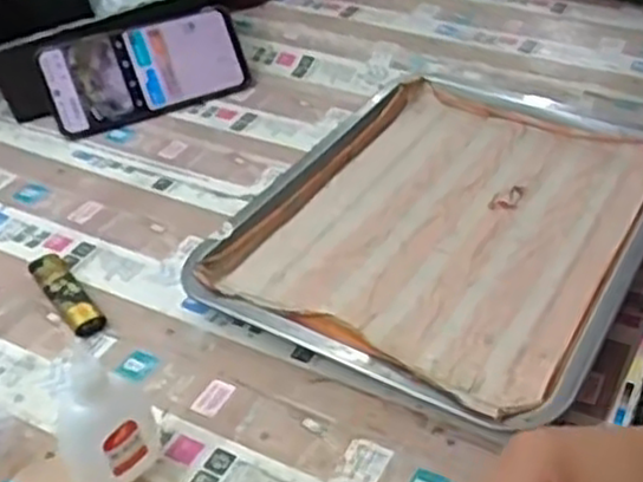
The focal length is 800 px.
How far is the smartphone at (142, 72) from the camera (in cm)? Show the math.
Edge pixels: (48, 96), (238, 41)
Physical span across the line of sight ≈ 17.3 cm
Apparent span = sqrt((238 - 48)^2 + (96 - 41)^2) = 198 px
Depth = focal length * physical span / apparent span = 800 * 17.3 / 198 = 69.9 cm
